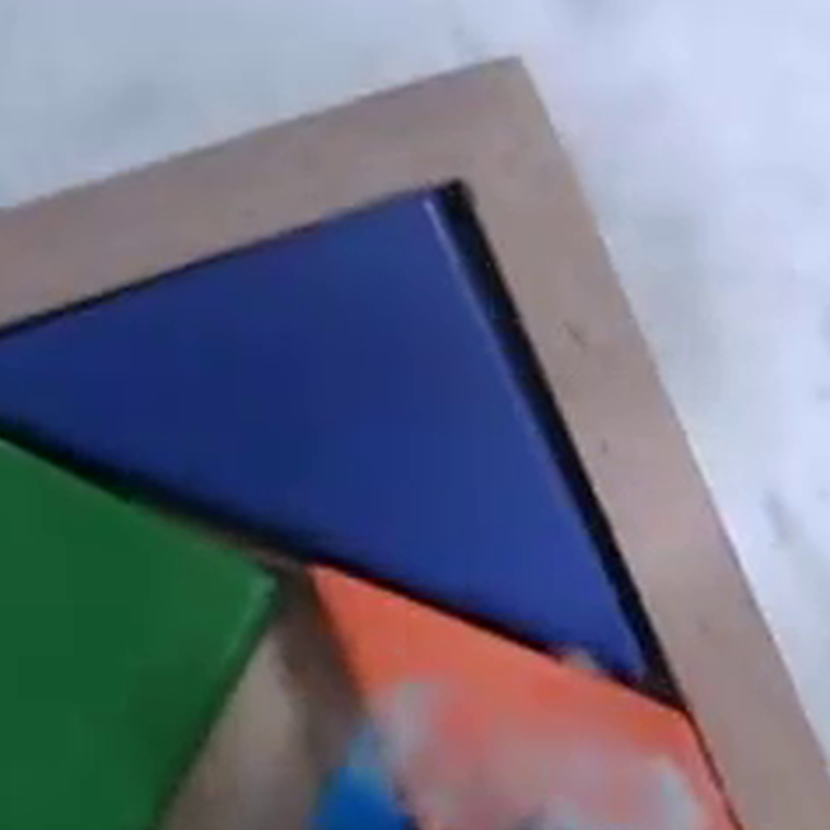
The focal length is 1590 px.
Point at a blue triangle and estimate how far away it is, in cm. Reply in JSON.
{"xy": [302, 404], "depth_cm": 12.6}
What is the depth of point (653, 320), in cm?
13.7
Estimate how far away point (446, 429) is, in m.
0.13
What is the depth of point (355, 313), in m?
0.13
